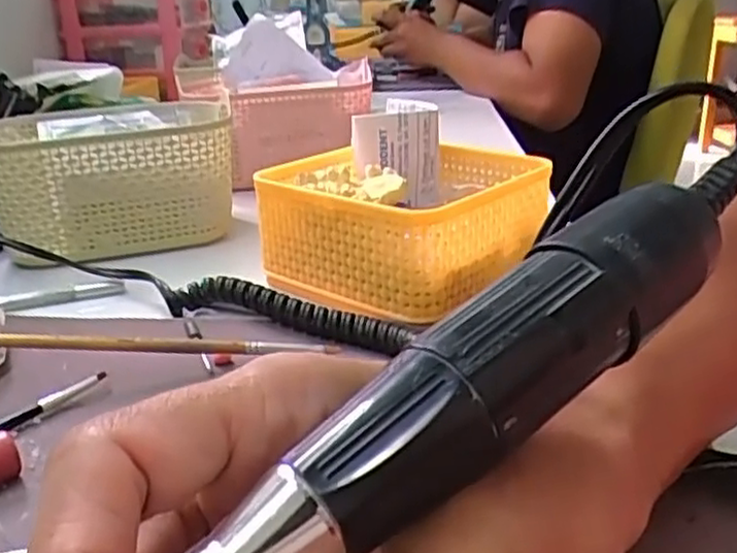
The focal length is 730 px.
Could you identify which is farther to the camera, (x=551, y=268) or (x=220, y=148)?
(x=220, y=148)

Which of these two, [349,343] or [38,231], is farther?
[38,231]

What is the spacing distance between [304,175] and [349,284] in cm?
7.7

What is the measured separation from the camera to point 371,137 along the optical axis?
0.458 metres

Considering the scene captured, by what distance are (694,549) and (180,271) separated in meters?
0.358

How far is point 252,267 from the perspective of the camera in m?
0.512

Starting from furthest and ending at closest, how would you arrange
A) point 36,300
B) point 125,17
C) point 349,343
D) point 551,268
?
1. point 125,17
2. point 36,300
3. point 349,343
4. point 551,268

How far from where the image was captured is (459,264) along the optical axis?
1.211ft

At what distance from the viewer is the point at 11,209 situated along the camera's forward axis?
0.448 meters

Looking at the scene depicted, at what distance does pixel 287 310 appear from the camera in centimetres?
36.5

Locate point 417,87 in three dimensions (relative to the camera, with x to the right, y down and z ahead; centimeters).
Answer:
(8.4, -32.4, 126.5)

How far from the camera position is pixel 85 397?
1.022 feet

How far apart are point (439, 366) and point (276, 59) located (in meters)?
0.577

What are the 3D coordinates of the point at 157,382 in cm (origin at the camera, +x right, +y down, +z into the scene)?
(-9.5, 4.8, 32.7)

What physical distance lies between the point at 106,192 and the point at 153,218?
0.034 m

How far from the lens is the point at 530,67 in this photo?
106.1 cm

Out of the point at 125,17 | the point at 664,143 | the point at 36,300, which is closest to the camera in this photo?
the point at 36,300

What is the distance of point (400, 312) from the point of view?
0.368 meters

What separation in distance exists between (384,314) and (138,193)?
7.58 inches

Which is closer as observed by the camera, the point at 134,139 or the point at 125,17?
the point at 134,139

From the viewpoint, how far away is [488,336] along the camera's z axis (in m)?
0.132

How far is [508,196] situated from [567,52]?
76.0cm

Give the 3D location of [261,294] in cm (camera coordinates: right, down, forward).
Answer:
(-5.5, 0.9, 37.5)
